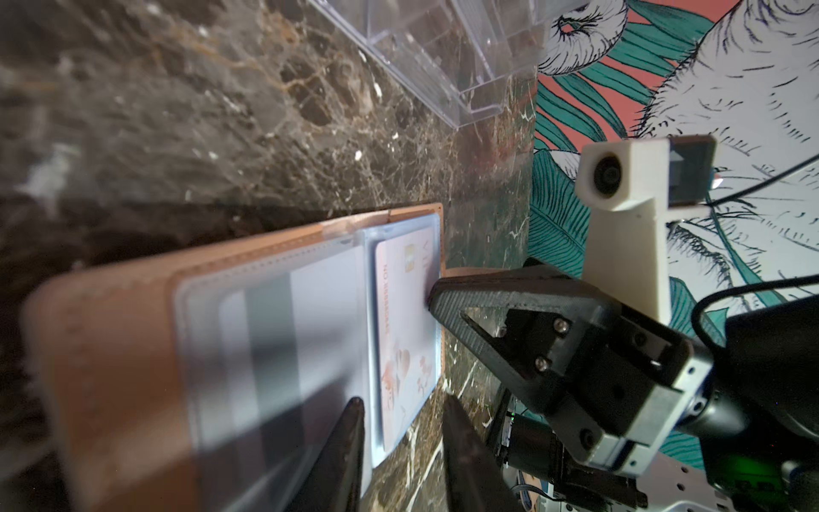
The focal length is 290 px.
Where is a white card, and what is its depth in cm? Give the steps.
Location: (408, 265)
Endpoints: (406, 234), (412, 420)
Size in pixels = sqrt((412 - 406)**2 + (420 - 234)**2) = 186 px
True size ~ 8.9 cm
Distance from the camera = focal length * true size / size in pixels = 290 * 8.9 / 186 = 13.9 cm
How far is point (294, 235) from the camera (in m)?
0.080
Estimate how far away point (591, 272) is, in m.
0.175
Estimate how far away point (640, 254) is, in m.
0.143
